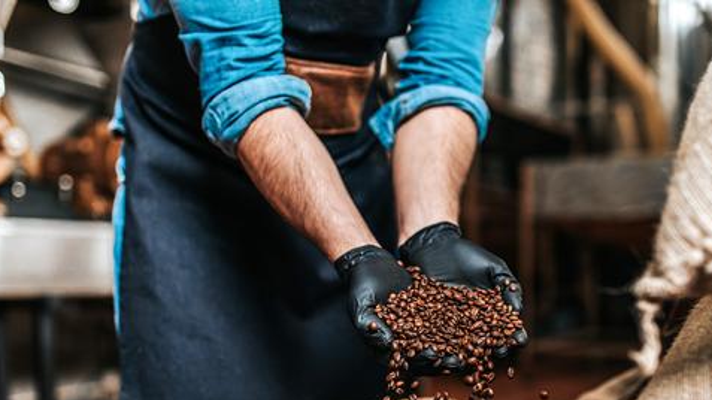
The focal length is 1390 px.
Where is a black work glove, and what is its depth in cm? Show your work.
Pixel: (463, 269)
Endpoints: (418, 232), (527, 336)
Span in pixels = sqrt((527 - 418)**2 + (336 - 232)**2) = 151 px
Real span ~ 18.3 cm
Depth = focal length * real span / span in pixels = 1390 * 18.3 / 151 = 168.5 cm
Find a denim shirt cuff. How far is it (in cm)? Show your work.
Pixel: (424, 102)
Endpoints: (370, 118), (484, 102)
Span in pixels = sqrt((484 - 370)**2 + (118 - 102)**2) = 115 px
Real span ~ 15.9 cm
Depth = focal length * real span / span in pixels = 1390 * 15.9 / 115 = 192.2 cm
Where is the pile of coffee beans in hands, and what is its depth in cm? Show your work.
Pixel: (445, 339)
Endpoints: (387, 370), (512, 309)
Span in pixels = sqrt((512 - 387)**2 + (370 - 309)**2) = 139 px
Real span ~ 15.7 cm
Depth = focal length * real span / span in pixels = 1390 * 15.7 / 139 = 157.0 cm
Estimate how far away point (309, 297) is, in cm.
206.0
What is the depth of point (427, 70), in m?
1.941
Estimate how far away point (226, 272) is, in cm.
198.9
